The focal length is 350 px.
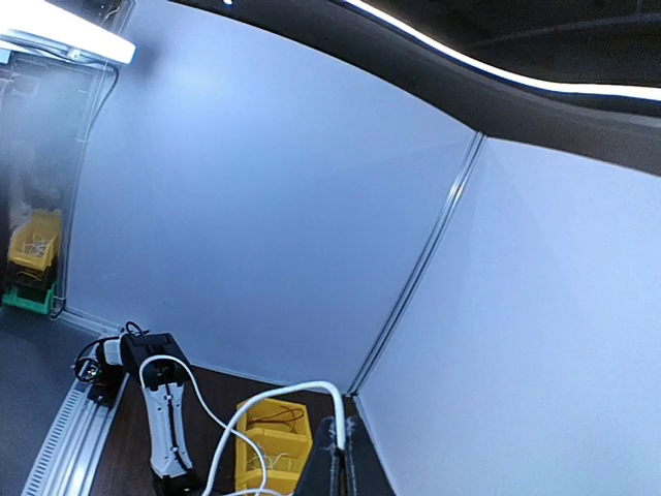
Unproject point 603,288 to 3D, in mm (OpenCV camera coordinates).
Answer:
(475, 76, 492)

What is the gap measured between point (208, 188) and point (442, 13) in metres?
2.415

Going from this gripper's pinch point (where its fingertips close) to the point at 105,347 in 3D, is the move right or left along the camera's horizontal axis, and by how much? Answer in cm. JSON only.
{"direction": "left", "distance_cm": 51.7}

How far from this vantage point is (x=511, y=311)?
2.271 ft

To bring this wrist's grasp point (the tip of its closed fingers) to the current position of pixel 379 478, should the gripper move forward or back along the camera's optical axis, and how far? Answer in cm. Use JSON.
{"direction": "back", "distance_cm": 3.1}

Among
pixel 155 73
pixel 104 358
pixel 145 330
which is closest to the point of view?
pixel 104 358

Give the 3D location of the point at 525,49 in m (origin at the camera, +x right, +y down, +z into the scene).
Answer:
(1.329, -1.376, 1.942)

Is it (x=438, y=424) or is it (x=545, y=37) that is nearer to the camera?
(x=438, y=424)

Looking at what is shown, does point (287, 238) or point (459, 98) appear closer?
point (287, 238)

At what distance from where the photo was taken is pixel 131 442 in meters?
0.603

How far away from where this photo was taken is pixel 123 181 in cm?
77.6

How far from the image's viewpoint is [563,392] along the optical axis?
19.71 inches

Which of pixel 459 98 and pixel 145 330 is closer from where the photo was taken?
pixel 145 330

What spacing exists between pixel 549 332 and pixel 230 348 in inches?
34.36

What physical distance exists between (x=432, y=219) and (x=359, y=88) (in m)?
0.429

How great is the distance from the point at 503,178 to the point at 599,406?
0.608m

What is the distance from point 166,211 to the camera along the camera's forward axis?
0.832 m

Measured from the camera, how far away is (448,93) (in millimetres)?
1018

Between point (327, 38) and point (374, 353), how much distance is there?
100.2 cm

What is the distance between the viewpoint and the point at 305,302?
39.90 inches

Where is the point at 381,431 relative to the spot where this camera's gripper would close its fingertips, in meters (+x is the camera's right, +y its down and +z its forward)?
(0.141, 0.517, 0.880)

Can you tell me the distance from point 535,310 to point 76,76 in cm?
120.0

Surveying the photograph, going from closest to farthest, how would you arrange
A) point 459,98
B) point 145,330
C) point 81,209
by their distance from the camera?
point 81,209, point 145,330, point 459,98

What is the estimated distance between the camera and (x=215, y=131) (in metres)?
0.792

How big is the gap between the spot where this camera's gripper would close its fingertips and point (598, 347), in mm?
596

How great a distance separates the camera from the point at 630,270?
449 millimetres

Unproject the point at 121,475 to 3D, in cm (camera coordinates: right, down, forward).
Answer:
(-43.7, 47.0, 51.5)
